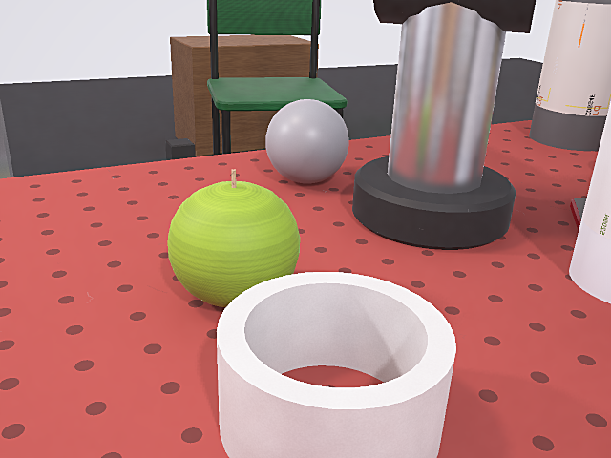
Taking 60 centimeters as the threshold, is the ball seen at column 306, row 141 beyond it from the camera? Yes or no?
No
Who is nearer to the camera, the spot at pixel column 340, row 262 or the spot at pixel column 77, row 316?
The spot at pixel column 77, row 316 is closest.
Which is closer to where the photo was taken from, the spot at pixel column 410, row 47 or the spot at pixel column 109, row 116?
the spot at pixel column 410, row 47
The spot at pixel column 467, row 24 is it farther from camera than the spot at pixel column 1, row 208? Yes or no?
No
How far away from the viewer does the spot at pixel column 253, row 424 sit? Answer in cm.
Maybe 22.3 centimeters.
